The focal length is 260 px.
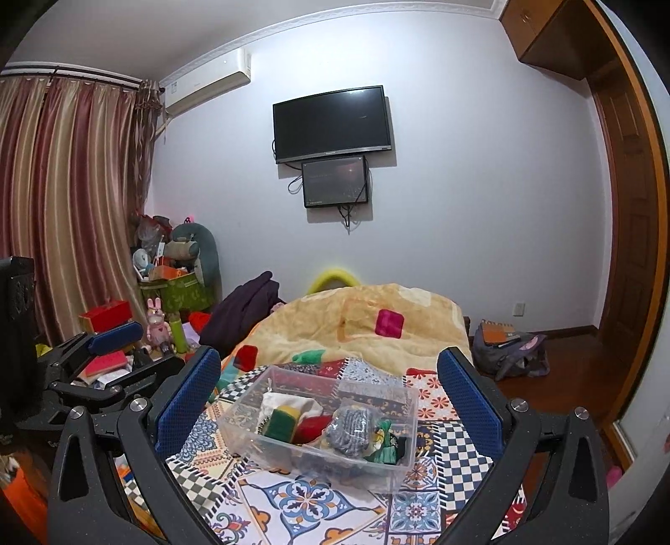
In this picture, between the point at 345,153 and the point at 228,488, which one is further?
the point at 345,153

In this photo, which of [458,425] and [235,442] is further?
[458,425]

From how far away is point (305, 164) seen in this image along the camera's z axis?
148.0 cm

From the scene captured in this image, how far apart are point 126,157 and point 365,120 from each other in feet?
6.253

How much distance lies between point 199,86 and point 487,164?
7.070 ft

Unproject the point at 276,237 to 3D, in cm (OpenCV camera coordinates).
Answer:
(-34.5, -27.9, 173.2)

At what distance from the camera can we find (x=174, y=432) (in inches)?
2.55

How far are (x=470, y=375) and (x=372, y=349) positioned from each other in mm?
620

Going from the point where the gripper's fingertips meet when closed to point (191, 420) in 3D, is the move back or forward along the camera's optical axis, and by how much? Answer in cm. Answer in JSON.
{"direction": "back", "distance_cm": 5.2}

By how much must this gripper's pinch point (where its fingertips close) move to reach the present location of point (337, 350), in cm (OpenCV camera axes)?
(2.6, 15.7, 54.2)

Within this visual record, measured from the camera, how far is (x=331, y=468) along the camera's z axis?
24.9 cm

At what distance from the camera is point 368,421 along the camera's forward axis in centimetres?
28.1

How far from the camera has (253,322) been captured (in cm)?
94.1

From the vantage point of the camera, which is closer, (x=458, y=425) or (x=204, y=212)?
(x=458, y=425)

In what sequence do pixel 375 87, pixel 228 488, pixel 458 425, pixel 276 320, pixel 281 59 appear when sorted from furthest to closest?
pixel 281 59, pixel 375 87, pixel 276 320, pixel 458 425, pixel 228 488

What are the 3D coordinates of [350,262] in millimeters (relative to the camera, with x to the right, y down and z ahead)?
(150, -98, 1649)

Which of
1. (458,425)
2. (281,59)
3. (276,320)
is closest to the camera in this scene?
(458,425)

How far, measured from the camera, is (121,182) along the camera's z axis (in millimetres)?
1513

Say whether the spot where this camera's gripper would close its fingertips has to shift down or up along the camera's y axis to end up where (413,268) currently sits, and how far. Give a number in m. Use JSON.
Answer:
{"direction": "up", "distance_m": 0.095}

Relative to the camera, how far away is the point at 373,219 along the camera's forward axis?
1.540 metres

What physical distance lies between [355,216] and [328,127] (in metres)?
0.583

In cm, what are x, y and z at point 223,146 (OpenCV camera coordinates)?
(-78.2, -98.6, 166.1)

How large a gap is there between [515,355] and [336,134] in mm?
1617

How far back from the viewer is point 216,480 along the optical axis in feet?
0.830

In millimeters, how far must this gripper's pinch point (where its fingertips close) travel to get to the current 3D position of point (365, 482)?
247

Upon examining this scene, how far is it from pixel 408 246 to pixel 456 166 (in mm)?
597

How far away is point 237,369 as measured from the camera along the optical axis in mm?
734
